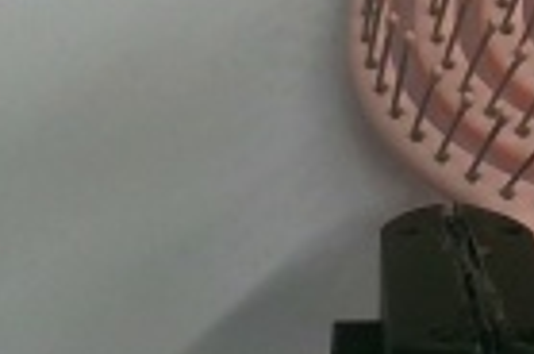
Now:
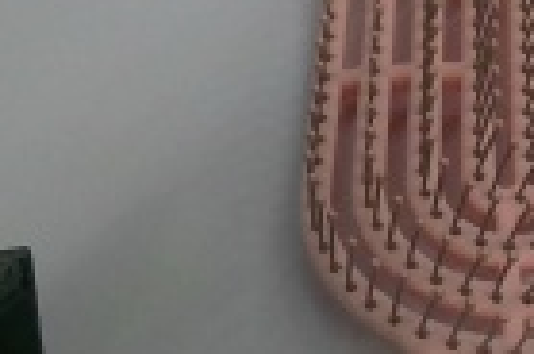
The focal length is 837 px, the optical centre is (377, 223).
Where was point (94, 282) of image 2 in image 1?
[98, 122]
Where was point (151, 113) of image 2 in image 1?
out of view
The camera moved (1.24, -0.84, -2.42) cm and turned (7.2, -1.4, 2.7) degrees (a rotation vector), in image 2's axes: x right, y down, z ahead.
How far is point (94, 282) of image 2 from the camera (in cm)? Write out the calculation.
In image 1: (98, 122)
Lens distortion: small
Without the rotation = (98, 122) rotated by (-7.2, 1.4, -2.7) degrees = (120, 241)
Parallax in y = 241 - 282 = -41 px
Pixels from centre = 241 - 223 = 18 px
Depth = (focal length × move down - pixels from centre × move ahead) / parallax = (837 × (-0.84) - 18 × (-2.42)) / (-41) = (-703.08 - (-43.56)) / (-41) = -659.52 / (-41) = 16.1 cm
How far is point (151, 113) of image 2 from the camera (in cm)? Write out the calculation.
In image 1: out of view, so can't triangulate
Estimated depth ≈ 17.0 cm
